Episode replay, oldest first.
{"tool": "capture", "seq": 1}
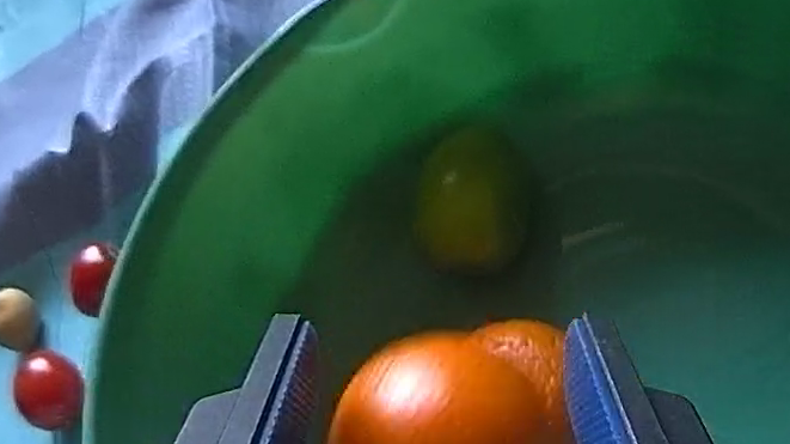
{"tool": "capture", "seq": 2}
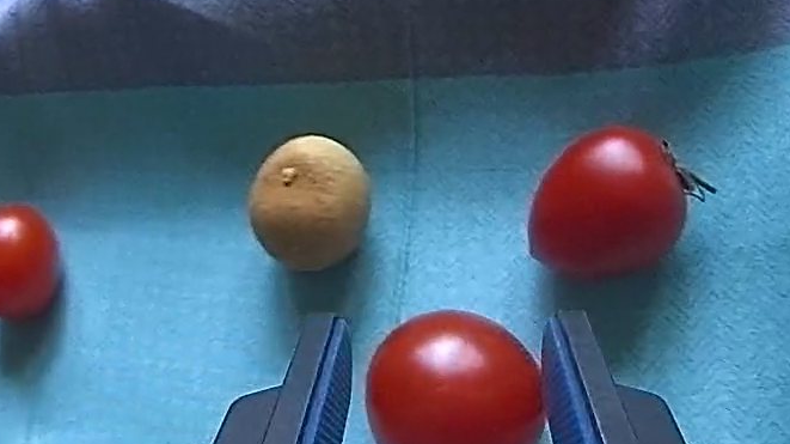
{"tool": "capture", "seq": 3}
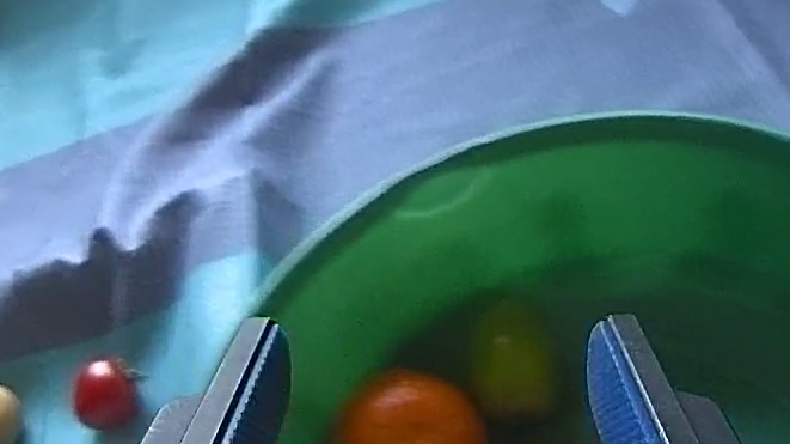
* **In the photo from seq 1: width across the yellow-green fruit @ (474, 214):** 3 cm
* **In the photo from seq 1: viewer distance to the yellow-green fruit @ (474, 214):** 20 cm
